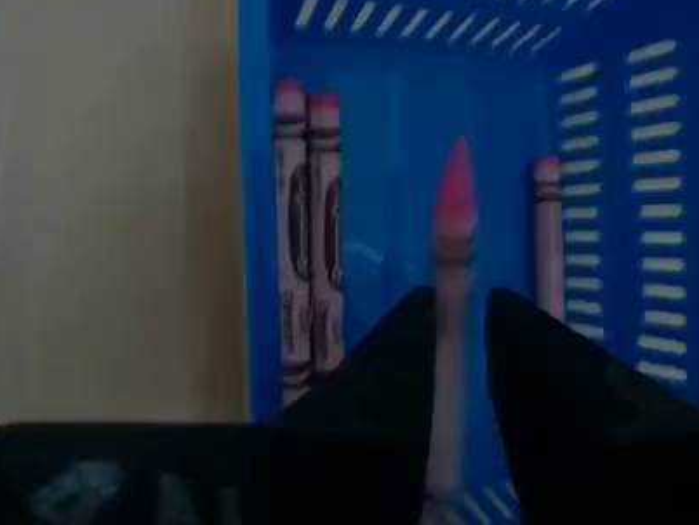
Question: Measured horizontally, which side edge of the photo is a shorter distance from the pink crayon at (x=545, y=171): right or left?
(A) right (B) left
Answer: A

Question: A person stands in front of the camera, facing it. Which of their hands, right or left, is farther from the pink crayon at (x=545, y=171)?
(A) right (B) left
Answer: A

